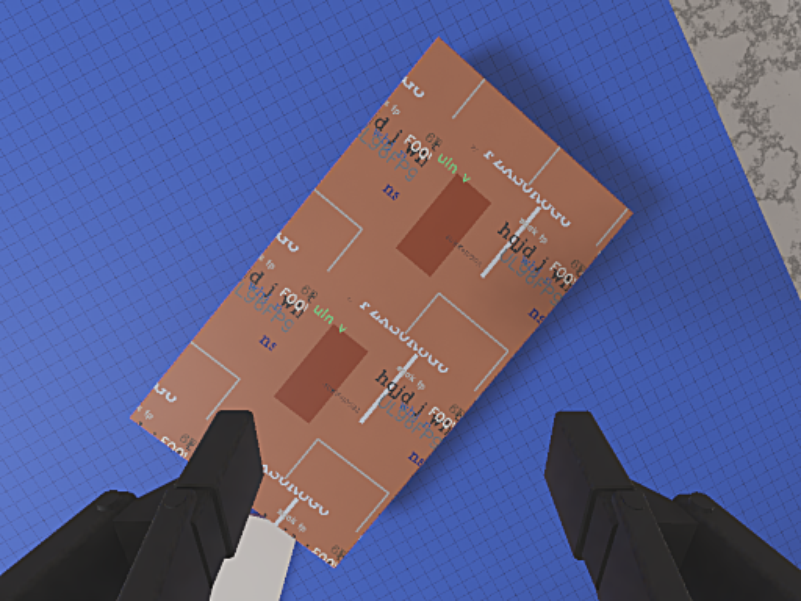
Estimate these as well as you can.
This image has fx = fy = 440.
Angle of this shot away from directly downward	6 degrees
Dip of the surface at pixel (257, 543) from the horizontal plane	0 degrees
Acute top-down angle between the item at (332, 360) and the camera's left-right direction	50 degrees
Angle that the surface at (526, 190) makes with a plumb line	90 degrees
